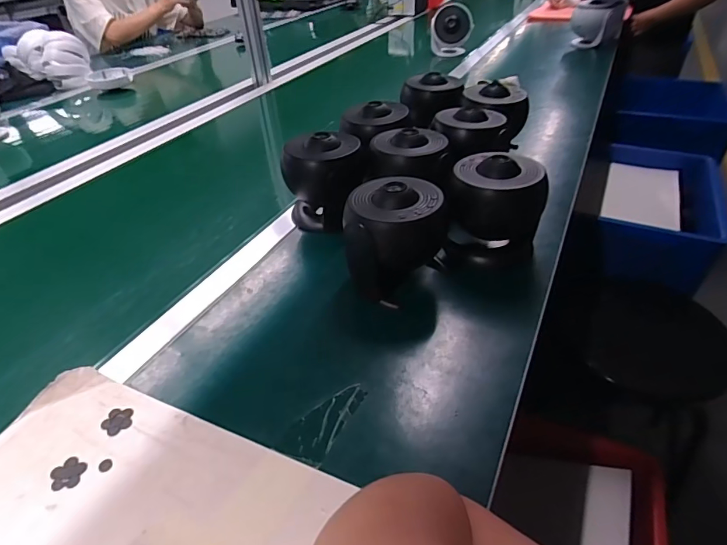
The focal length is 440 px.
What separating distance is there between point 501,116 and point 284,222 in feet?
1.178

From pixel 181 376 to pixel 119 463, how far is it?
98 mm

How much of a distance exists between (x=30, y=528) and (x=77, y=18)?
73.61 inches

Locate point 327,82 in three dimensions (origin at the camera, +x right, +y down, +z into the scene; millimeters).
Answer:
(-181, -950, 2191)

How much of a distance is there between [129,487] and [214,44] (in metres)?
1.906

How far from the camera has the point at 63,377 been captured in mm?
424

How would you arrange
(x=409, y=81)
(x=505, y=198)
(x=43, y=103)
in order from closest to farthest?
(x=505, y=198) < (x=409, y=81) < (x=43, y=103)

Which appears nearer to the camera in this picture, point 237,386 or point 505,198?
point 237,386

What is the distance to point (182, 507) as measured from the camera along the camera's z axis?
33.8 centimetres

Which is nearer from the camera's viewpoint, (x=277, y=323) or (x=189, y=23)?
(x=277, y=323)

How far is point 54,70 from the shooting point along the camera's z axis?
4.170 feet

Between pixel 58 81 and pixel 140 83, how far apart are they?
2.519 ft

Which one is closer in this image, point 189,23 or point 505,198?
point 505,198

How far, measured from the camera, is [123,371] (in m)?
0.445

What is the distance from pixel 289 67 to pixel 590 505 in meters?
1.312

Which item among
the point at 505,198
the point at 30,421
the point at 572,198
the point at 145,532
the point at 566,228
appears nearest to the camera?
the point at 145,532

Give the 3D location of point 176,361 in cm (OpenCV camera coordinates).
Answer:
(-19.7, 9.4, 46.3)

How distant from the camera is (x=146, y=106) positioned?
2017mm

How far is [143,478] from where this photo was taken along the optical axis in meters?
0.358

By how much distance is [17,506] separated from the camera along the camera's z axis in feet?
1.116

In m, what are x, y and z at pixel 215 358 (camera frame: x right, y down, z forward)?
(-0.158, 0.092, 0.469)

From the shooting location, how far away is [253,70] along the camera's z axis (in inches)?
47.67

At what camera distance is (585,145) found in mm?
819
